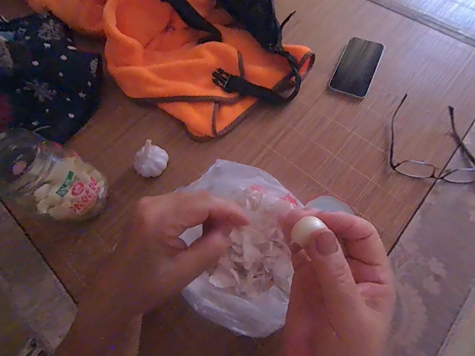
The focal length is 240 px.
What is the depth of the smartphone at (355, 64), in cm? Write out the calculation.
Edge pixels: (366, 40), (345, 94)
Real size across the line of sight ≈ 11.7 cm
Size in the image = √((366 - 345)² + (94 - 40)²) = 58 px
Depth = focal length · real size / size in the image = 240 · 11.7 / 58 = 48.4 cm
